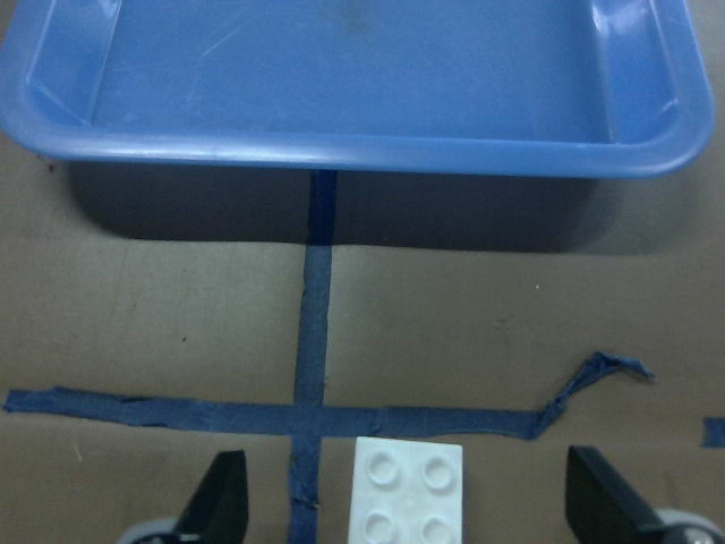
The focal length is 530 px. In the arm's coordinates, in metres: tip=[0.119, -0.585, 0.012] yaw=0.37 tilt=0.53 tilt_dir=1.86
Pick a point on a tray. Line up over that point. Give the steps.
Tray: at (341, 153)
Spot straight below the gripper: (403, 461)
Error right in the image ~ -0.019 m
Error up in the image ~ 0.097 m
Image right, in the arm's axes = (cos(yaw), sin(yaw)) = (cos(0.37), sin(0.37)) = (0.932, 0.362)
Image up, in the arm's axes = (-sin(yaw), cos(yaw)) = (-0.362, 0.932)
Move = error right * image right + error up * image up = -0.019 * (0.932, 0.362) + 0.097 * (-0.362, 0.932) = (-0.053, 0.084) m
New position = tip + move = (0.119, -0.585) + (-0.053, 0.084) = (0.066, -0.501) m
Length of the move = sqrt((-0.053)**2 + 0.084**2) = 0.099 m
Lined up before moving (within 0.02 m)? 0.099 >= 0.02, so no
